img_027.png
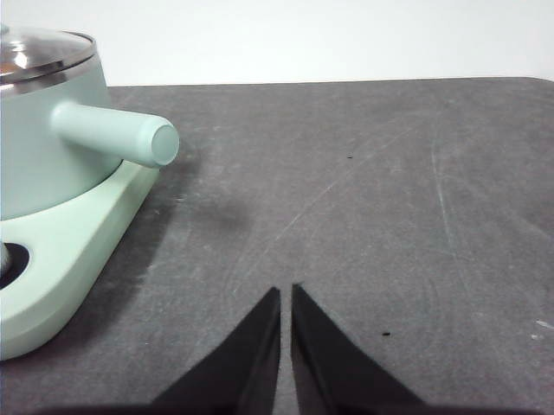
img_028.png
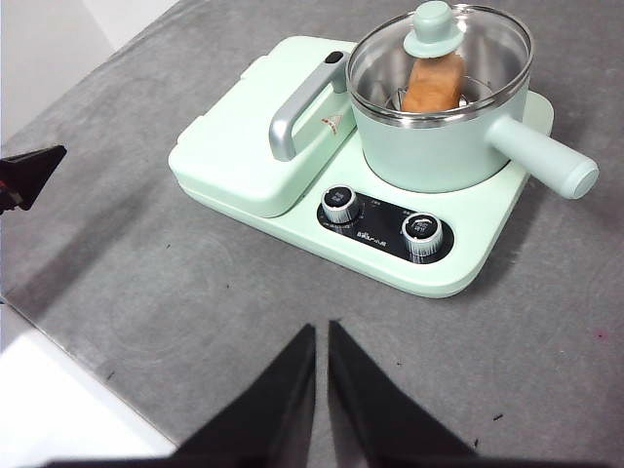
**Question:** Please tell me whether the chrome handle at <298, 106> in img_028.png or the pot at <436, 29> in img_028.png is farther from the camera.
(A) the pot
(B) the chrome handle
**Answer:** B

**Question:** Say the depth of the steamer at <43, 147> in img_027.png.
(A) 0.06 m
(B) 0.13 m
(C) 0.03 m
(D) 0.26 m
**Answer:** D

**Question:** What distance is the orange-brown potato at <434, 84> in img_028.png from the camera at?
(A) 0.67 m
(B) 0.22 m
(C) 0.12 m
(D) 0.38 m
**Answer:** D

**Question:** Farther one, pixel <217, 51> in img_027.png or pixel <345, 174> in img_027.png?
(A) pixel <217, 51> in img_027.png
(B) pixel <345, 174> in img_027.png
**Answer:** A

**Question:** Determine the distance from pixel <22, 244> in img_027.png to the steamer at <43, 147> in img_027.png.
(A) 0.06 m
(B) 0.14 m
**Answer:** A

